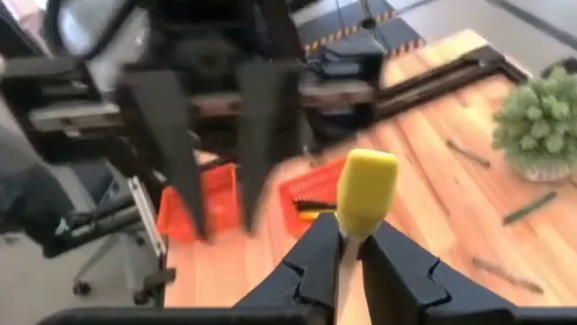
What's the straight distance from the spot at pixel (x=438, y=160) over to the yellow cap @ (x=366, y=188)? About 0.599 meters.
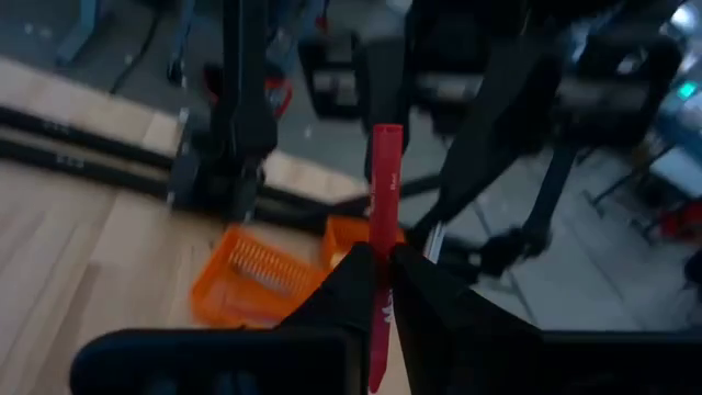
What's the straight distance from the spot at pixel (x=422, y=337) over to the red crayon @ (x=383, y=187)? About 0.046 meters.
